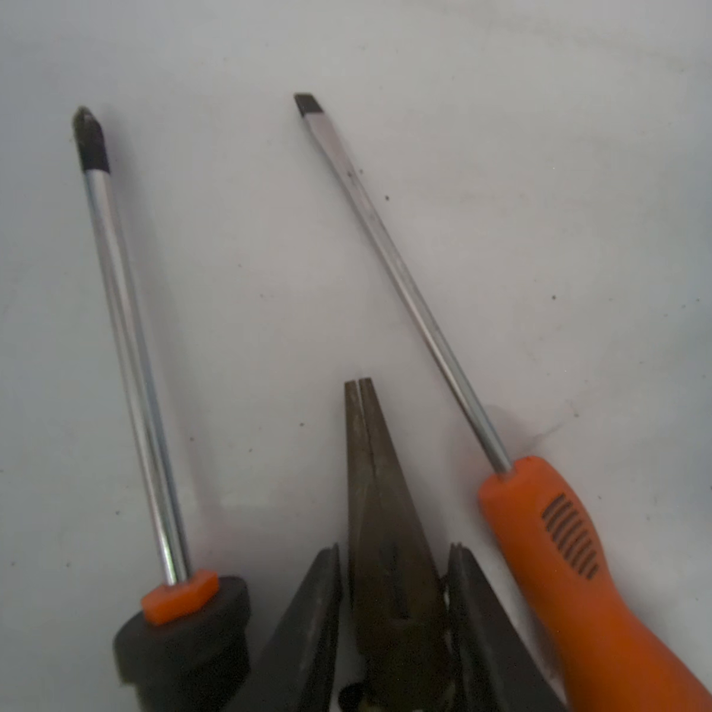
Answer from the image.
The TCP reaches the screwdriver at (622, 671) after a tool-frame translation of 5 cm to the right, 1 cm down and 2 cm back.
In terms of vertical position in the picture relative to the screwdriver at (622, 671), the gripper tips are further up.
